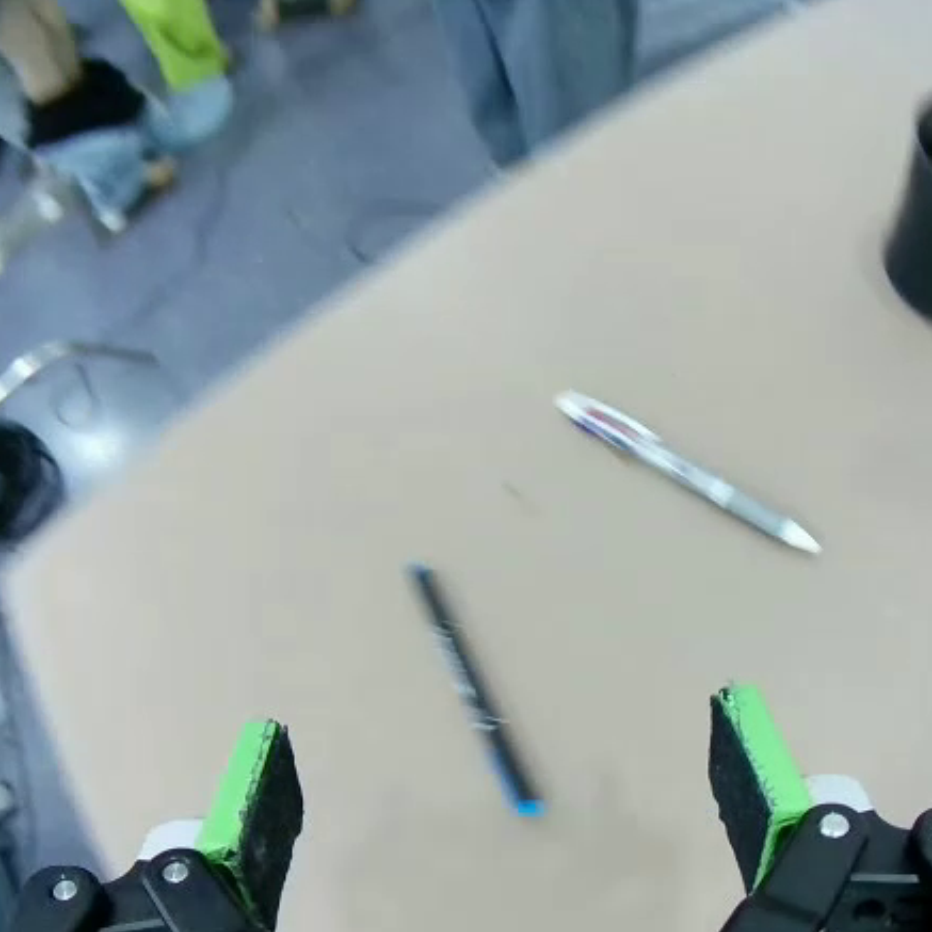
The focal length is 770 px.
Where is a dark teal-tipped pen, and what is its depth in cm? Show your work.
Pixel: (472, 685)
Opposite edges: (414, 566), (532, 815)
Size in the image = sqrt((532 - 414)**2 + (815 - 566)**2) = 276 px
Real size ~ 13.5 cm
Distance from the camera = focal length * real size / size in the image = 770 * 13.5 / 276 = 37.7 cm
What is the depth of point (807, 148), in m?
0.409
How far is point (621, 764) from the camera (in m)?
0.340
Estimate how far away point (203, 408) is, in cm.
46.1
